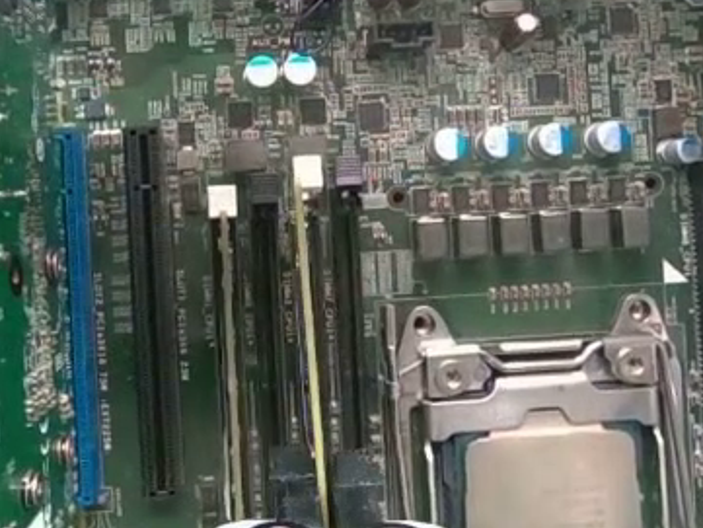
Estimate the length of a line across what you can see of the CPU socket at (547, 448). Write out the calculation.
Actual span ~ 7.5 cm
Opposite edges: (395, 455), (689, 443)
Span in the image = sqrt((689 - 395)**2 + (455 - 443)**2) = 294 px
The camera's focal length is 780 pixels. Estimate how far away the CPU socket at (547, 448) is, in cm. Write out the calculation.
Distance from the camera = focal length * actual span / span in the image = 780 * 7.5 / 294 = 19.9 cm
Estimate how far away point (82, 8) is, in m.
0.197
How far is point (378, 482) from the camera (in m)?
0.139
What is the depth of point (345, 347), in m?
0.193
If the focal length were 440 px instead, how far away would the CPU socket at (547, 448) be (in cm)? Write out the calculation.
Distance from the camera = focal length * actual span / span in the image = 440 * 7.5 / 294 = 11.2 cm
